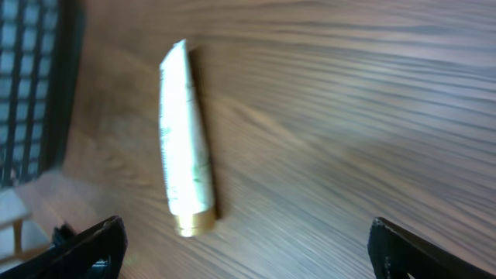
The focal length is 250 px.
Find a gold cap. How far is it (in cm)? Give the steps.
Pixel: (195, 224)
Endpoints: (176, 227), (215, 218)
Apparent size = √((215 − 176)² + (227 − 218)²) = 40 px
Real size ≈ 4.5 cm
Depth = focal length × real size / apparent size = 250 × 4.5 / 40 = 28.1 cm
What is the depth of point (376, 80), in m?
0.216
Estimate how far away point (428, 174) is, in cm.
20.3
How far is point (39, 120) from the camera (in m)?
0.411
